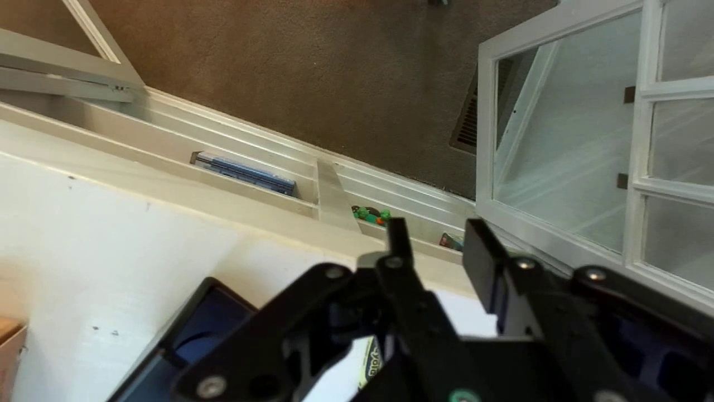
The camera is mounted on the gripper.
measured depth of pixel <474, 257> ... 15.7 cm
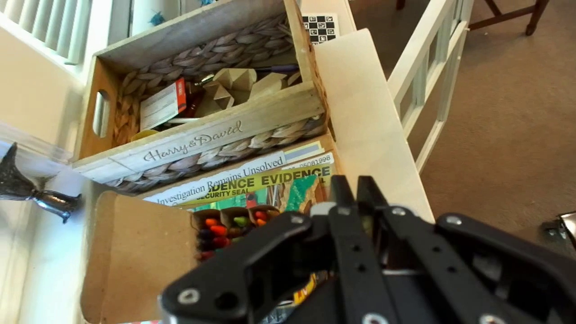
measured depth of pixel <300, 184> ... 36.5 cm
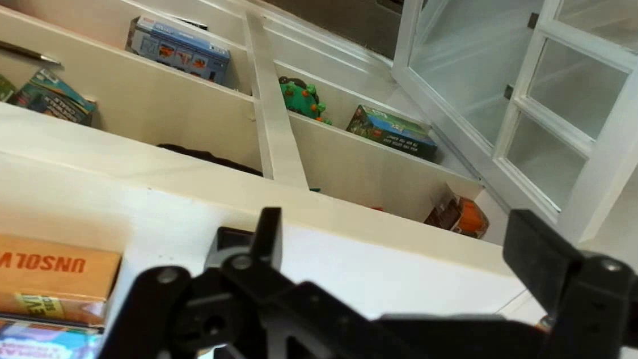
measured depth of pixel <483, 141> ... 92.6 cm
